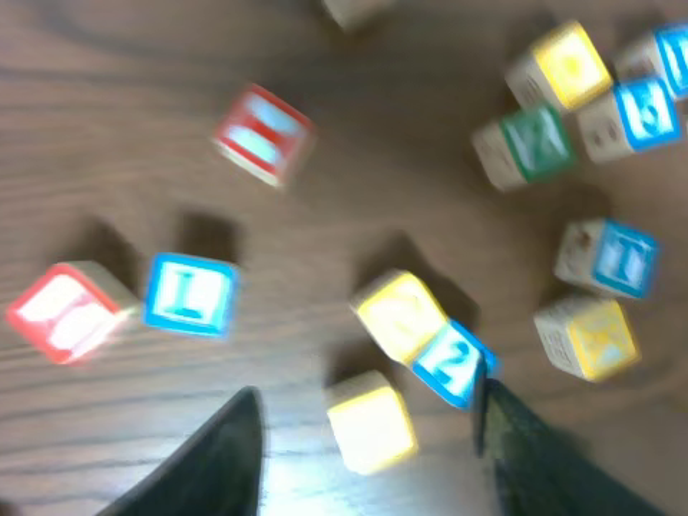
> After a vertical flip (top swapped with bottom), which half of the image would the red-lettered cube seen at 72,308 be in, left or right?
Left.
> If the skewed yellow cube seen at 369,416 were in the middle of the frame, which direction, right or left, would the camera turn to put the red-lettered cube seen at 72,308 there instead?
Left.
